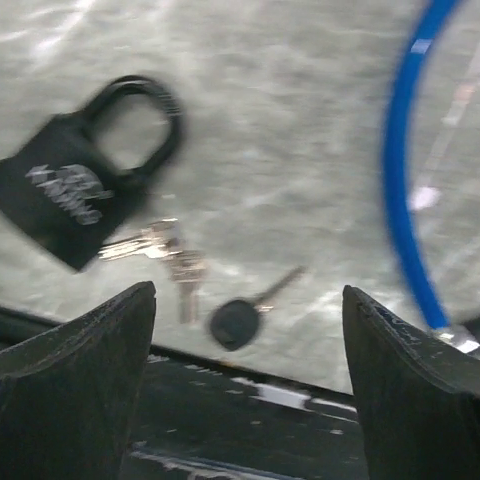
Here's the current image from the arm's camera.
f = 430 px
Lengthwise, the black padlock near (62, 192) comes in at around 8.8 cm.
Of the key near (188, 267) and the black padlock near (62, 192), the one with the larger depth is the key.
